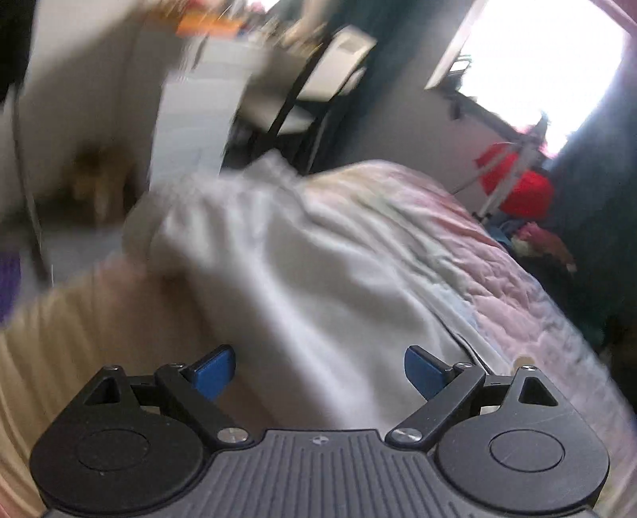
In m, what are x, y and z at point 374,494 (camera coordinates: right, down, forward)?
(0.010, 0.040, 0.043)

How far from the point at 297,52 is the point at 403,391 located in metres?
1.295

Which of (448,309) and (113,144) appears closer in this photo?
(448,309)

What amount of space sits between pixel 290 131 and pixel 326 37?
0.500m

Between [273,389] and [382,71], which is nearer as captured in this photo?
[273,389]

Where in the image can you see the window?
(538, 60)

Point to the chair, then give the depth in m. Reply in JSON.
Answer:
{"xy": [319, 80], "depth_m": 1.111}

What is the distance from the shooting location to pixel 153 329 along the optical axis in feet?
0.662

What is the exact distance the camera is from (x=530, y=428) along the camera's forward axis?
5.3 centimetres

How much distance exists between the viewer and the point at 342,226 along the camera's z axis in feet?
1.150

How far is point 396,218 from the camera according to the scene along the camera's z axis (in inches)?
19.04

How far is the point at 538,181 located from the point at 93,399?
4.933 ft

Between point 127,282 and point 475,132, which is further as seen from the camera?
point 475,132

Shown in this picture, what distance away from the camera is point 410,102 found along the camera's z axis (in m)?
1.552

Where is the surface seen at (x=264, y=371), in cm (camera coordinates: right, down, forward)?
(-3.7, 6.2, 18.3)

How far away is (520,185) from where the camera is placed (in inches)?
42.81

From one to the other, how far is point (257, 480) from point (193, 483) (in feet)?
0.042

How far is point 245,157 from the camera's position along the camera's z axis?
1723 millimetres

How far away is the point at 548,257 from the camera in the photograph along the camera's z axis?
3.367 feet
